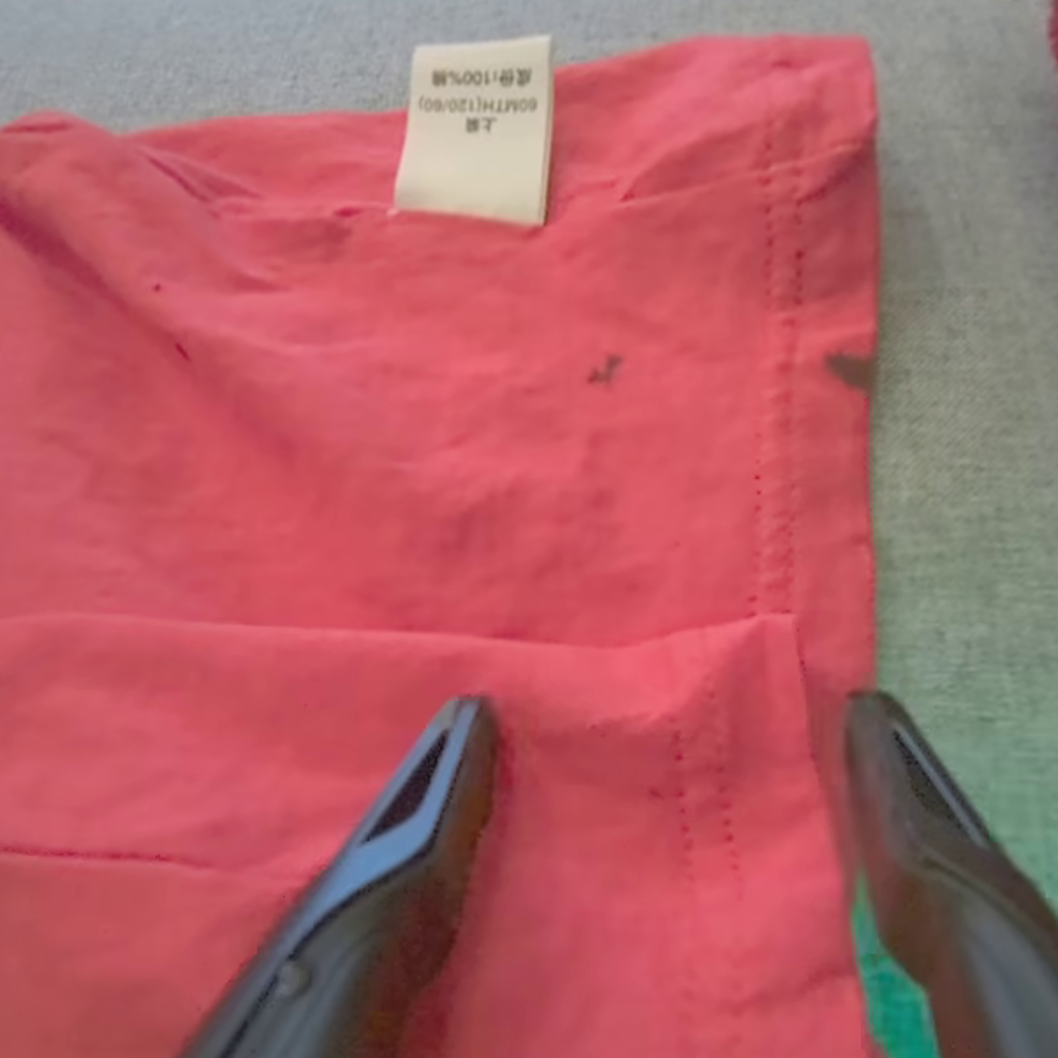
Would you mind estimating how wide the white label is? No need to be exact. Tell me briefly. The span of the white label from edge to edge is 3 cm.
From this vantage point, how far off is the white label? No need to be exact. Tell me briefly. The estimated depth of the white label from the camera is 15 cm.
